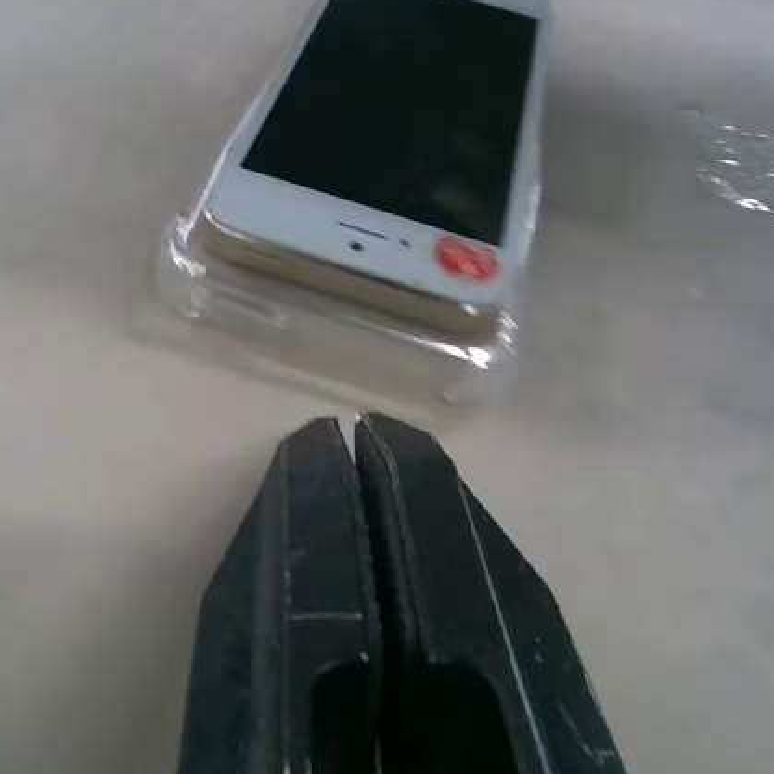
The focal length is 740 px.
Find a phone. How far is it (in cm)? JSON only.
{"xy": [377, 179], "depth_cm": 12.8}
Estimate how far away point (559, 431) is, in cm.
11.8
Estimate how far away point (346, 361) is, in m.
0.12
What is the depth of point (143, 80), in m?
0.16
